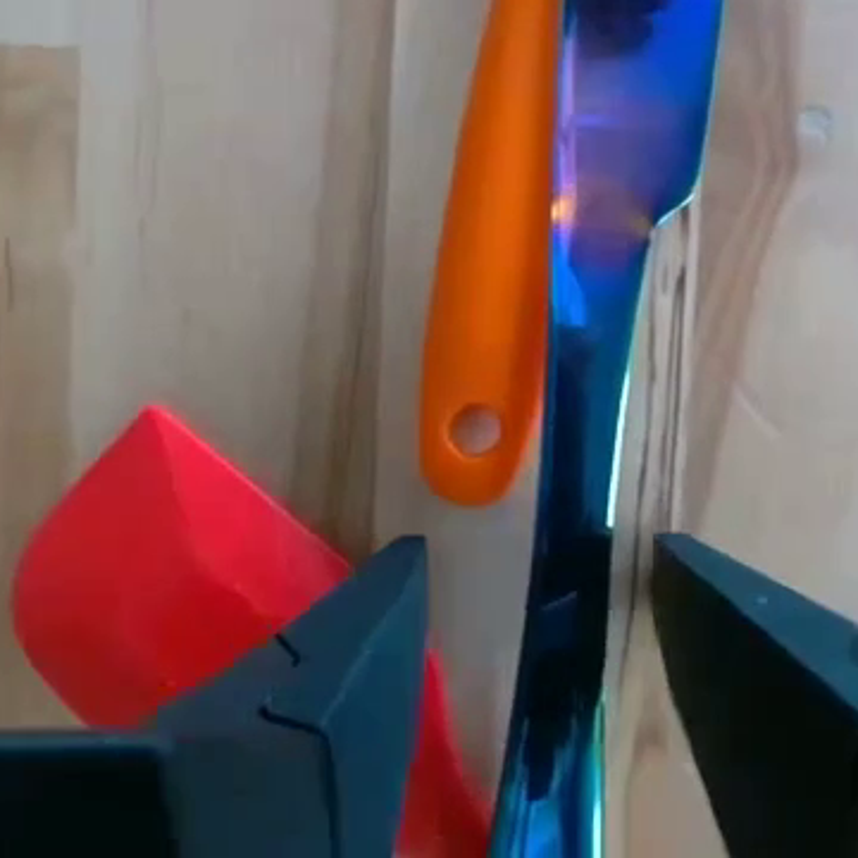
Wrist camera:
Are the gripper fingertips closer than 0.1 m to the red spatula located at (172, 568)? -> Yes.
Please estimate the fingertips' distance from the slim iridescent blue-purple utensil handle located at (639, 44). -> About 6.6 cm straight-line.
